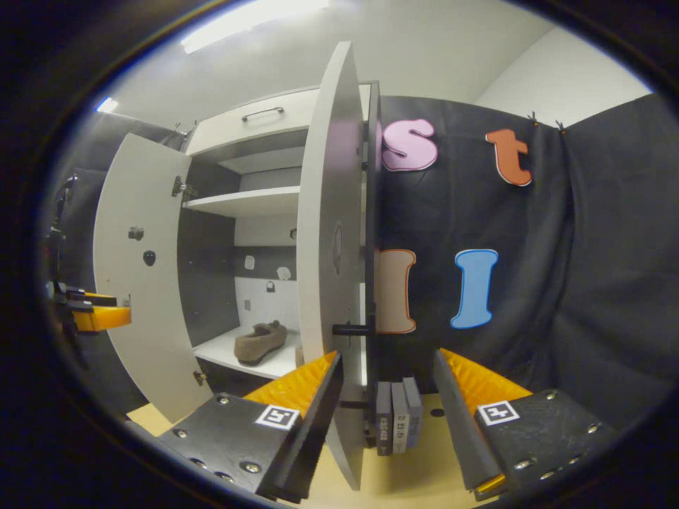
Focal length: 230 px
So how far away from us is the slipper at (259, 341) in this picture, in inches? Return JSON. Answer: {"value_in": 20.3}
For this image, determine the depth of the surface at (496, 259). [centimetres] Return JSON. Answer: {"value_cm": 60.5}
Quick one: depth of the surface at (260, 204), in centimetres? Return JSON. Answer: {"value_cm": 55.0}
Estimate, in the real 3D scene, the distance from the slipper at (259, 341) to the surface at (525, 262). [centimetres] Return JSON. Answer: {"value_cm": 86.9}
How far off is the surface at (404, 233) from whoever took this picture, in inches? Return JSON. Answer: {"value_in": 26.0}
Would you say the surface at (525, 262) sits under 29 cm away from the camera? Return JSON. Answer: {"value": false}
